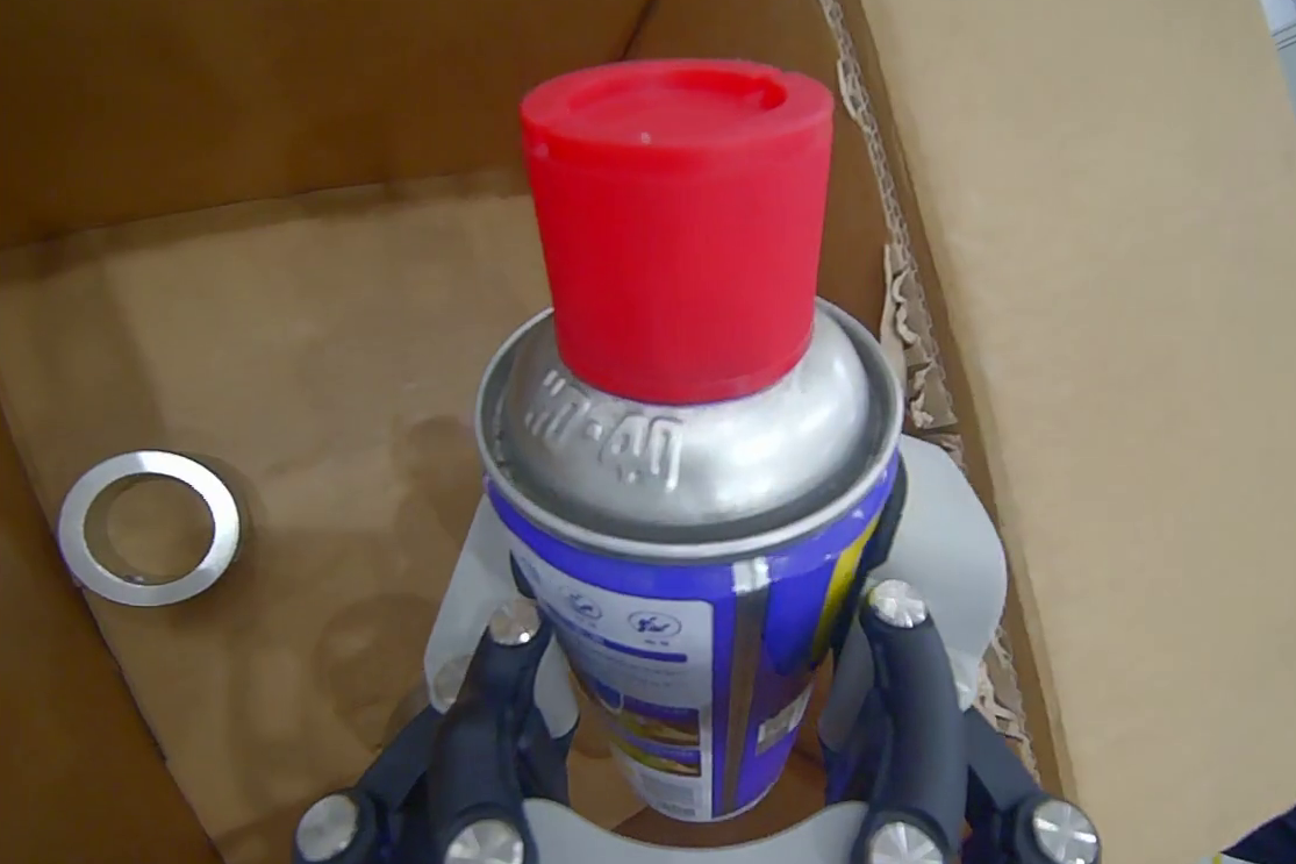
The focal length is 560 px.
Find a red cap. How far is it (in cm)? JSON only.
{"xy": [675, 181], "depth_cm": 5.2}
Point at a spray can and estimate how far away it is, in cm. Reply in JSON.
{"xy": [686, 437], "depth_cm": 6.8}
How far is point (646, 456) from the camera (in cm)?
6.8
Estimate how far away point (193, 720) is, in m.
0.179
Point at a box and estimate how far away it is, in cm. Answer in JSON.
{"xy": [267, 220], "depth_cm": 18.6}
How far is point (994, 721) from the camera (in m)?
0.149
